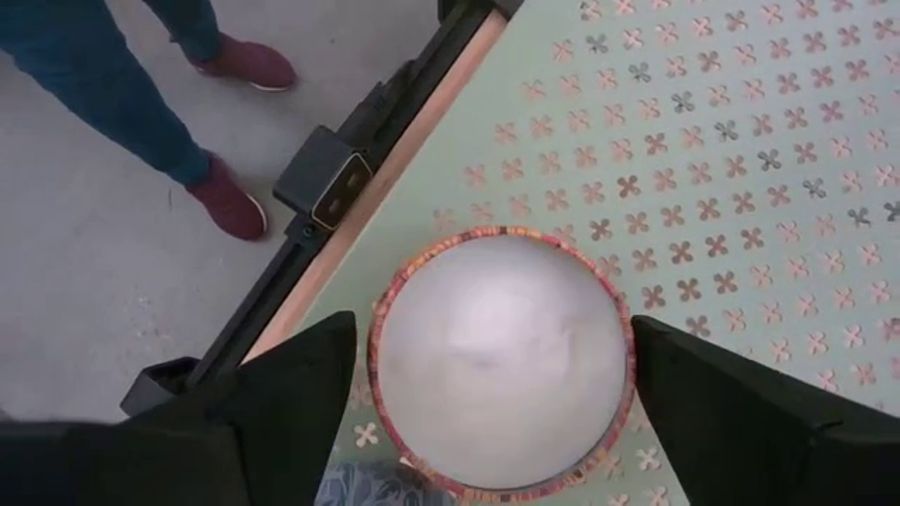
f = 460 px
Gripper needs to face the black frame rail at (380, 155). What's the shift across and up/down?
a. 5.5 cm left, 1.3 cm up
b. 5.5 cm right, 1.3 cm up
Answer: a
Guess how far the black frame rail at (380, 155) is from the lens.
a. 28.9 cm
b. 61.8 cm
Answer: a
